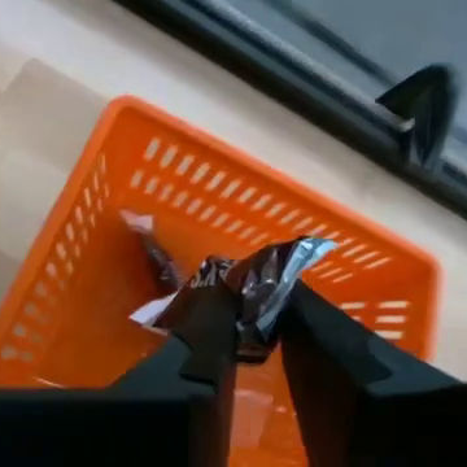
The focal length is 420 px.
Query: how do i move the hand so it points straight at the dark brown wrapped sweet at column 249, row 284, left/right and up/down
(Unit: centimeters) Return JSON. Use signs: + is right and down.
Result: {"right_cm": -0.5, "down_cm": -0.8}
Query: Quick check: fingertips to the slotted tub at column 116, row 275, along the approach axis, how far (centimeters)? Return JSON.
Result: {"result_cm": 6.9}
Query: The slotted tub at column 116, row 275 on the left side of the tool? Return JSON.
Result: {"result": true}
